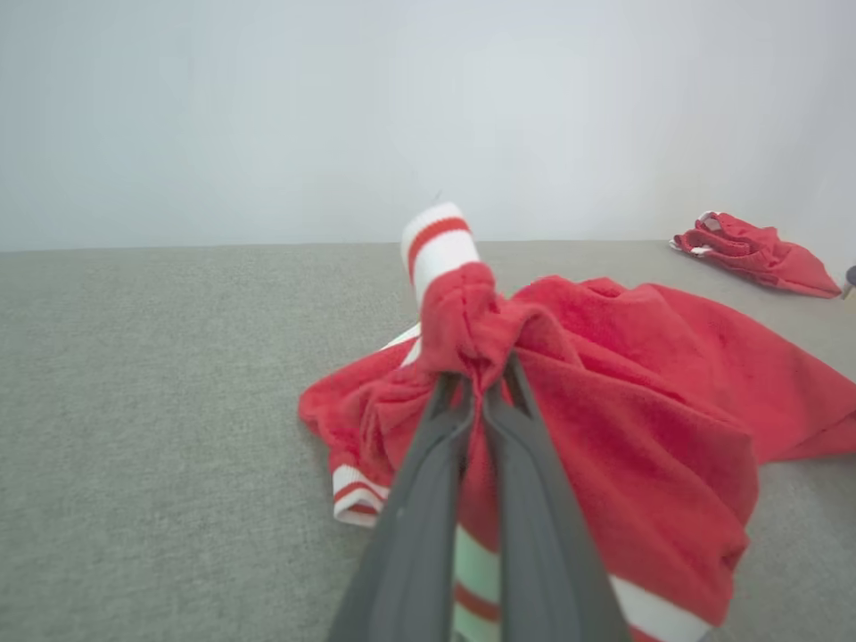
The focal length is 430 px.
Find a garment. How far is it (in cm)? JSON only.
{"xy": [744, 248], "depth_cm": 49.9}
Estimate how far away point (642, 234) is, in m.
0.771
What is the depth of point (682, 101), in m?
0.651
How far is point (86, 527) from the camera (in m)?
0.155
